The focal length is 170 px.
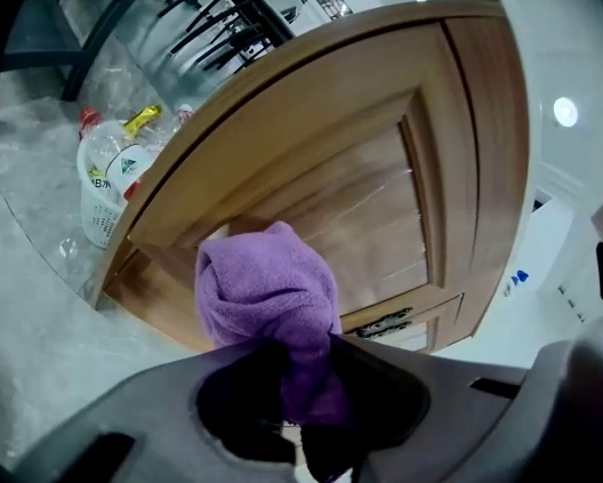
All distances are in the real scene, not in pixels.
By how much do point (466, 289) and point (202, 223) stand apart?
308mm

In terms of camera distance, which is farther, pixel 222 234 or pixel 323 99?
pixel 222 234

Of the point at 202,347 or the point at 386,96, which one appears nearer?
the point at 386,96

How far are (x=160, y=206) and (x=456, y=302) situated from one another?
353mm

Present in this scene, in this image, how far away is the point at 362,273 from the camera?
0.518ft

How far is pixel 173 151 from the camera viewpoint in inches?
3.43

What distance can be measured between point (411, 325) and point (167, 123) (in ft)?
2.30

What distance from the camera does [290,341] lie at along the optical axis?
83 mm

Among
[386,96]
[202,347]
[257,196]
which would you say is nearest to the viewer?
[386,96]

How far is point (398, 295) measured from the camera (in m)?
0.18

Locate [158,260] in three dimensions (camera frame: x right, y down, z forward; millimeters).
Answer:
(-140, 18, 141)

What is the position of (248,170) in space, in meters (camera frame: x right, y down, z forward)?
(-0.033, -0.044, 0.100)

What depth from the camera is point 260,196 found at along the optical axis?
0.374 ft

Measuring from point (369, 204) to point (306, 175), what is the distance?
5.0cm

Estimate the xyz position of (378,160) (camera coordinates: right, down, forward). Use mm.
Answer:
(49, -52, 99)

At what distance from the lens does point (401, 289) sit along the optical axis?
0.17 meters

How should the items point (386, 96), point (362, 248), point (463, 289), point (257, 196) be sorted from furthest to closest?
point (463, 289), point (362, 248), point (257, 196), point (386, 96)

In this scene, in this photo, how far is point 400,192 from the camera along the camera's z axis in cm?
11.1

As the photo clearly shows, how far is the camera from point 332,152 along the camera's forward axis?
0.10 meters

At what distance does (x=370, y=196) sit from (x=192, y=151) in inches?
4.70

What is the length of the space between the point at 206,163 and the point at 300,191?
2.47 inches

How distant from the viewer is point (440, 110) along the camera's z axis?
71 mm

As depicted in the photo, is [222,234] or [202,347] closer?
[222,234]
